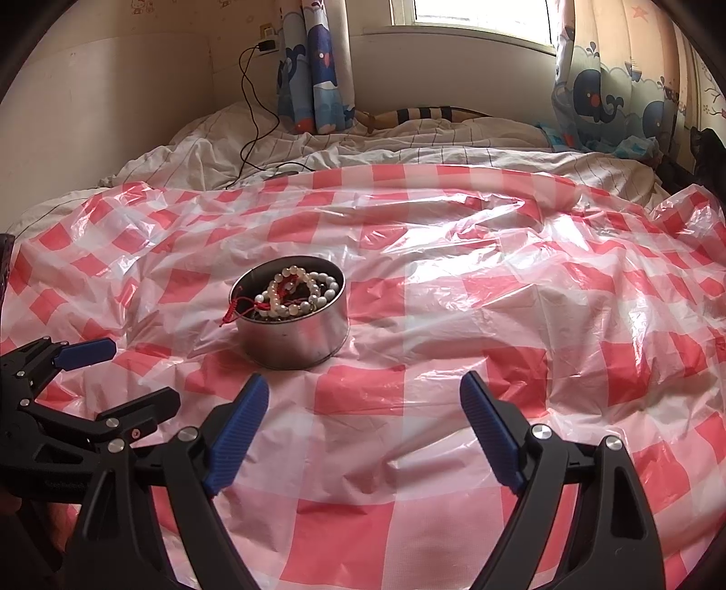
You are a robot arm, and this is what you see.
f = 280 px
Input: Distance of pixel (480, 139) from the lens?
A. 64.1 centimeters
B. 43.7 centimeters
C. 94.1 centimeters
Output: A.
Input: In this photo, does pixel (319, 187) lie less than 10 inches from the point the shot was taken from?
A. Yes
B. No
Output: B.
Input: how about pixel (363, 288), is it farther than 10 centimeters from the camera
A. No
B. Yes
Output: B.
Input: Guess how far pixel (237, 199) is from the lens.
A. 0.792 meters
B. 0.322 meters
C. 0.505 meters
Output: C.
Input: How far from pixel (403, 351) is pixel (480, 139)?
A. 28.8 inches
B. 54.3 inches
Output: A.
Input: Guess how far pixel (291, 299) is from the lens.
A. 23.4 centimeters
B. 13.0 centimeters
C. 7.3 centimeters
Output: A.
